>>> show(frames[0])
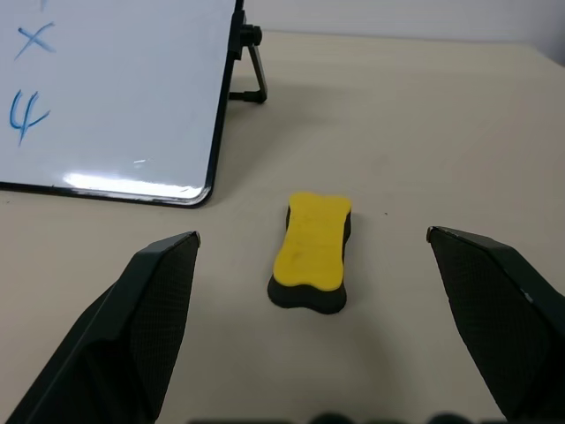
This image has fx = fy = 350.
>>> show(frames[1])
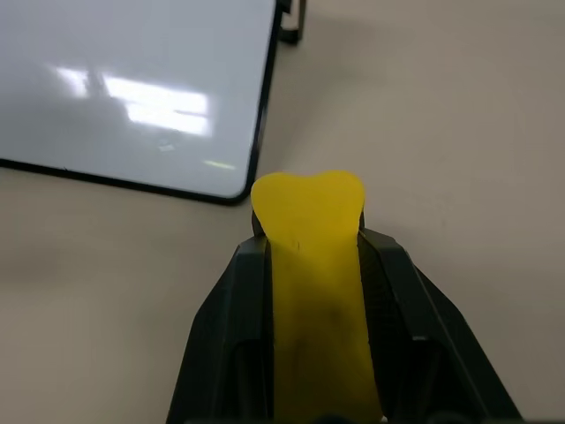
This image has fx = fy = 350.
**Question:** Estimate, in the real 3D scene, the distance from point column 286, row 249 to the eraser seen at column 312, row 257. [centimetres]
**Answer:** 0.7 cm.

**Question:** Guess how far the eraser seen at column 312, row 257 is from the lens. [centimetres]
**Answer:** 9.0 cm.

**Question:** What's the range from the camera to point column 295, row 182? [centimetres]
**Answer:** 10.1 cm.

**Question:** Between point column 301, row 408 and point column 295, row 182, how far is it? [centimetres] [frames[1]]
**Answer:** 5.8 cm.

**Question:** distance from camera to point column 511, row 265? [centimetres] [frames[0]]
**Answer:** 7.2 cm.

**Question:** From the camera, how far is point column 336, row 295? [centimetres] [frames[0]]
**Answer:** 15.1 cm.

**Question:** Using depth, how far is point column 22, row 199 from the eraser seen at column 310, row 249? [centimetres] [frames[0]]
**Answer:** 18.8 cm.

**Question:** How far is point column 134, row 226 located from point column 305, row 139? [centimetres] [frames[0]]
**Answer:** 14.4 cm.

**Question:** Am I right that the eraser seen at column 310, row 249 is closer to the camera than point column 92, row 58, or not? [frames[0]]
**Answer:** Yes.

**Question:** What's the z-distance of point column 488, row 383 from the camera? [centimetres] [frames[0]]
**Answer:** 7.6 cm.

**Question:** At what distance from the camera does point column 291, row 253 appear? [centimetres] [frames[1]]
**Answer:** 9.0 cm.

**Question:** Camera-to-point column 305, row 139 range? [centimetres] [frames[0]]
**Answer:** 27.6 cm.

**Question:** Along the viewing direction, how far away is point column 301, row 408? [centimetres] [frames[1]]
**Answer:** 7.5 cm.

